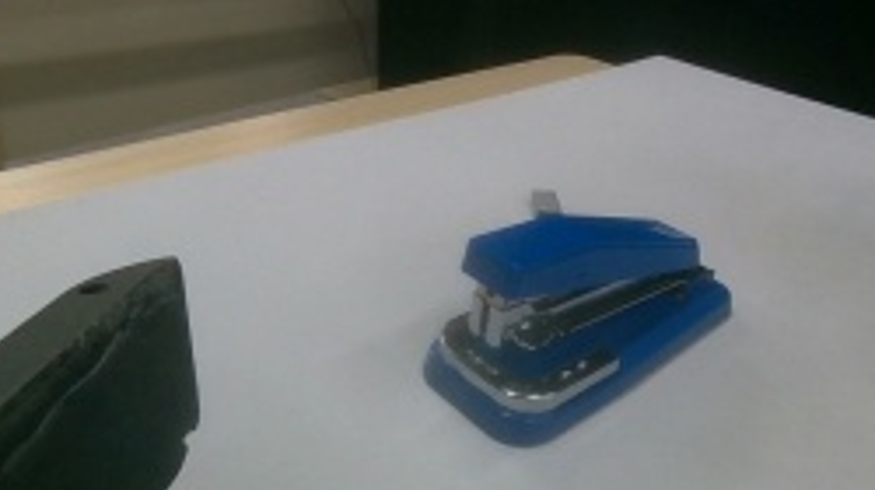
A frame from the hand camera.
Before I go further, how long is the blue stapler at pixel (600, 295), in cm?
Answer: close to 11 centimeters
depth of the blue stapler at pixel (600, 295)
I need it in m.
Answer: I'd estimate 0.28 meters.
